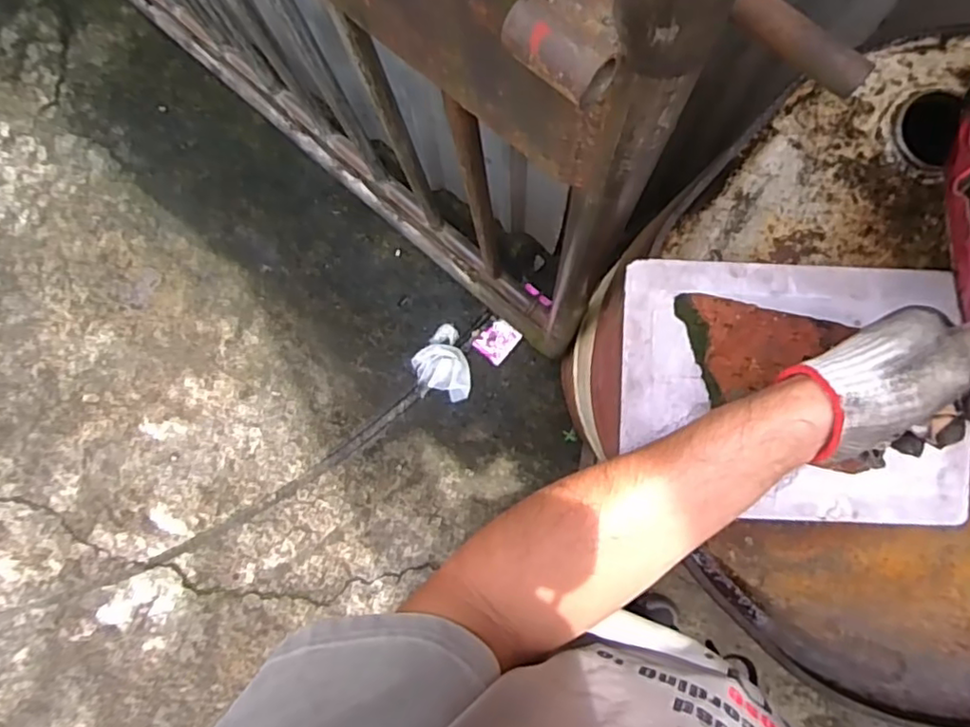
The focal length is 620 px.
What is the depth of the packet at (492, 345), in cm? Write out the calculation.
Endpoints: (508, 324), (481, 355)
Real size ≈ 10.1 cm
Size in pixels = sqrt((508 - 481)^2 + (355 - 324)^2) = 41 px
Distance = focal length * real size / size in pixels = 620 * 10.1 / 41 = 152.7 cm
